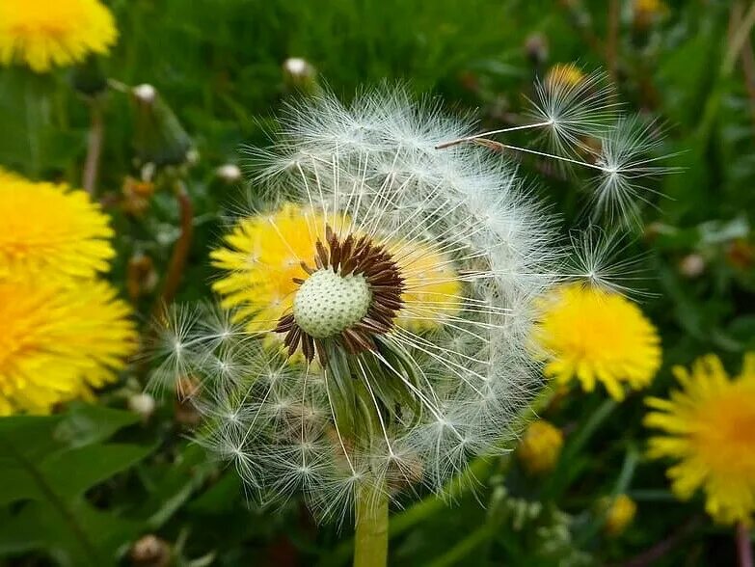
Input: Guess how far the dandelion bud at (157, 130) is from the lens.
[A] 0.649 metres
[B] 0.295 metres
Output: B
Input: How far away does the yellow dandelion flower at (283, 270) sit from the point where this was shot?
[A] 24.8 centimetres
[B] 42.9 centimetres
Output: A
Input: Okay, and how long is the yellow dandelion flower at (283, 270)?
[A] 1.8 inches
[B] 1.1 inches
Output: A
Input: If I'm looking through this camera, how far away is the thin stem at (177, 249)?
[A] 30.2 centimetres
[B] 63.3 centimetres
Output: A
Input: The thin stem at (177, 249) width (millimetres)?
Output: 3 millimetres.
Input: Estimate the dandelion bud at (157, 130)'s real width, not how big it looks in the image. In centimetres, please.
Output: 1.0 centimetres.
